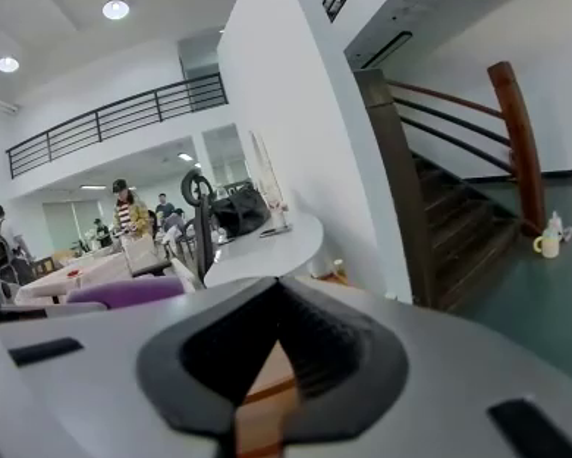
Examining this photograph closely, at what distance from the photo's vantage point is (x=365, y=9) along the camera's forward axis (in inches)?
57.94

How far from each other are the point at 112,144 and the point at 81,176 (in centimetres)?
118.5

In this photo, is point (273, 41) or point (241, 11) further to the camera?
point (241, 11)

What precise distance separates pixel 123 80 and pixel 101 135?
4.430 feet

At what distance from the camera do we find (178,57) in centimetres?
365.0

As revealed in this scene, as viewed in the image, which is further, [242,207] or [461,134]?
[461,134]

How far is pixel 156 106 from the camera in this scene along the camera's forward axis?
368.8 cm

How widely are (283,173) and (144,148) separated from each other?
12.093 ft

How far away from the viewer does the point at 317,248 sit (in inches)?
28.43

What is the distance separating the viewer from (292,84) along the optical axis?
2.874 ft

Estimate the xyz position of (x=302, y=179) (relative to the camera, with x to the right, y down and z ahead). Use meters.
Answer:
(0.100, -0.285, 1.278)

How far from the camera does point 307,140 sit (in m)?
0.987

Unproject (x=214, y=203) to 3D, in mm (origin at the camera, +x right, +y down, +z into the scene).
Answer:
(-362, -122, 1098)

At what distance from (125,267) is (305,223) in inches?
61.81

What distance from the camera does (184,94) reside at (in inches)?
150.26

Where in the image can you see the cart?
(264,382)

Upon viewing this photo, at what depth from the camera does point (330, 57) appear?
1.955 feet

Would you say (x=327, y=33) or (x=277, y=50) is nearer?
(x=327, y=33)
